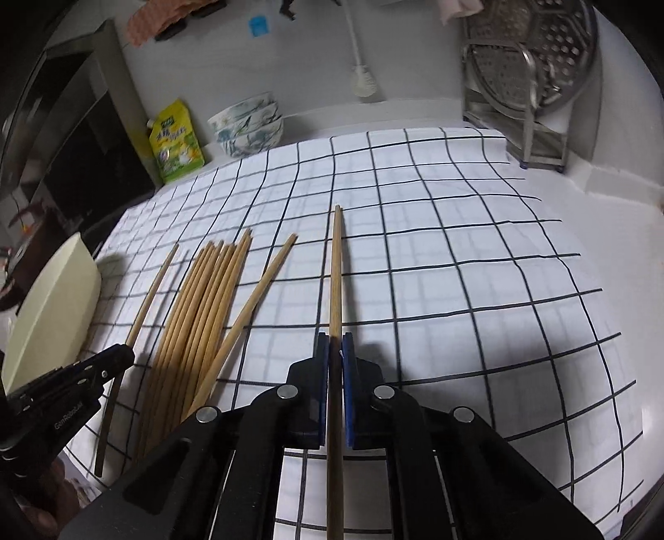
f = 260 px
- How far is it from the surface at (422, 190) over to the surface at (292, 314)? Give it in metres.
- approx. 0.165 m
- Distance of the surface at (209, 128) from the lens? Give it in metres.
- approx. 0.421 m
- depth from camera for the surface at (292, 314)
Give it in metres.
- approx. 0.162 m
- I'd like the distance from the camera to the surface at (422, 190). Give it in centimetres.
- approx. 22.1 cm
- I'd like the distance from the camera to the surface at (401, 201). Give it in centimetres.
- approx. 21.5 cm
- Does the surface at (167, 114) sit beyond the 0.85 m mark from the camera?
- nope
